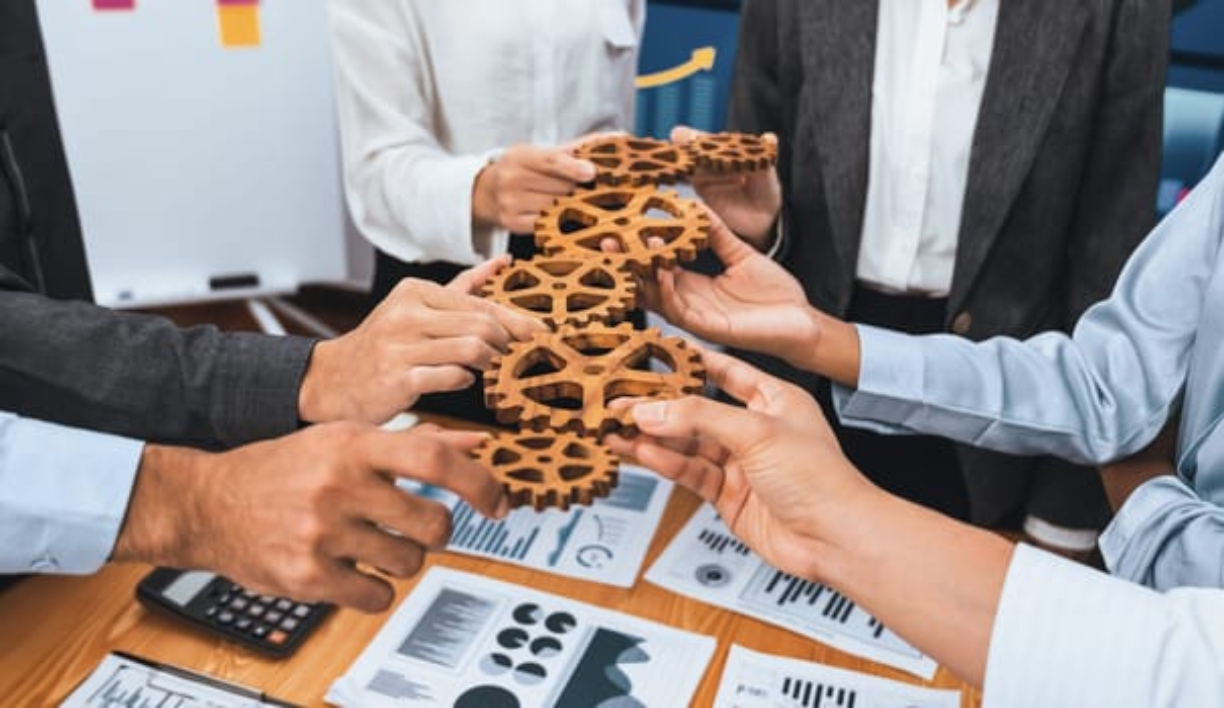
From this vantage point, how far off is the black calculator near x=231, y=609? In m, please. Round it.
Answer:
about 1.04 m
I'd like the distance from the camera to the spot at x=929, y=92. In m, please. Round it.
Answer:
about 1.29 m
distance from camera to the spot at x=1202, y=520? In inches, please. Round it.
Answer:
about 38 in
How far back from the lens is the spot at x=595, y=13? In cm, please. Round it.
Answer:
about 137 cm
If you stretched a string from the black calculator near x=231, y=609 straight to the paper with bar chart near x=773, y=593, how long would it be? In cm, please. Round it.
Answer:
about 39 cm
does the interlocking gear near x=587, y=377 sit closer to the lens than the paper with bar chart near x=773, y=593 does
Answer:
yes
